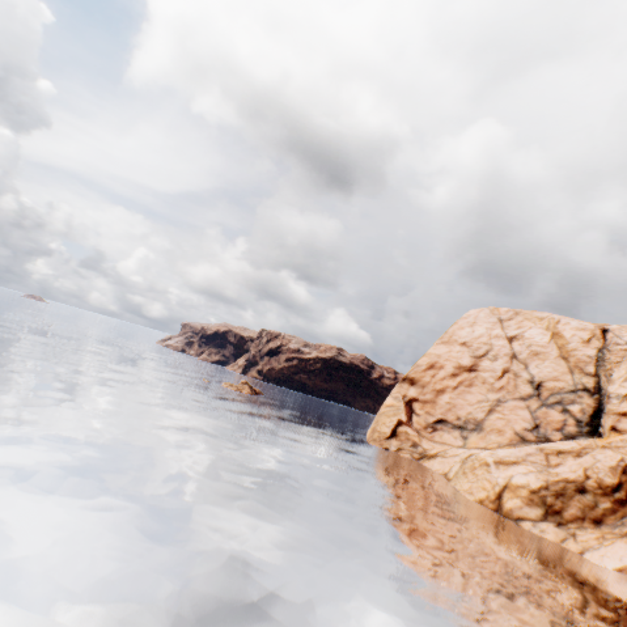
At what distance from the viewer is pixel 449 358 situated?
74324 mm

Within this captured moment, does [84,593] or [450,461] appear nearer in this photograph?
[84,593]

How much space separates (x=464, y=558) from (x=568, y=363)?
48.2 meters

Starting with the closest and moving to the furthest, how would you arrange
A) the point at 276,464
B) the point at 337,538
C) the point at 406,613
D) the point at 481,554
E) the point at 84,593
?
1. the point at 84,593
2. the point at 406,613
3. the point at 337,538
4. the point at 481,554
5. the point at 276,464

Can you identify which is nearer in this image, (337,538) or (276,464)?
(337,538)

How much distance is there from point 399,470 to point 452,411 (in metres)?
24.4

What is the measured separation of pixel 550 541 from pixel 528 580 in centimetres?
1329

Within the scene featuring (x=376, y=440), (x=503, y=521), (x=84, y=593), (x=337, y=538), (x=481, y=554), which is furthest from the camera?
(x=376, y=440)

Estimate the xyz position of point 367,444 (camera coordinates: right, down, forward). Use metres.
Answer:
(7.16, 17.89, 60.00)

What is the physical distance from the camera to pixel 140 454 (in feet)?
87.6

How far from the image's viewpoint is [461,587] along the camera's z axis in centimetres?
2215

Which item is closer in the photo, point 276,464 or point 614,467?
point 276,464

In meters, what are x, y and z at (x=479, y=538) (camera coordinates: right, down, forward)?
(11.46, 15.61, 31.43)

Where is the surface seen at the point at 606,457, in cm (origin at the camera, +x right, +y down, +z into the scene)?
(2665, 1302, 4139)

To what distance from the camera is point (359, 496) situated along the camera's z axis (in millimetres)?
32682

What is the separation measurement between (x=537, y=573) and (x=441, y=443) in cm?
3849

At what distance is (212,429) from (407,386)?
41326 millimetres

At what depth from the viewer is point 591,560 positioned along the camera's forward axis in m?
34.6

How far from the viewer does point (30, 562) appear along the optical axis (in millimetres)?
13338

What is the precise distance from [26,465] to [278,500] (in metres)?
13.8

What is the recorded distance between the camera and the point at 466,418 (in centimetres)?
6733

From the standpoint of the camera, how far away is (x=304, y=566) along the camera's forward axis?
746 inches

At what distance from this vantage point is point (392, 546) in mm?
24548
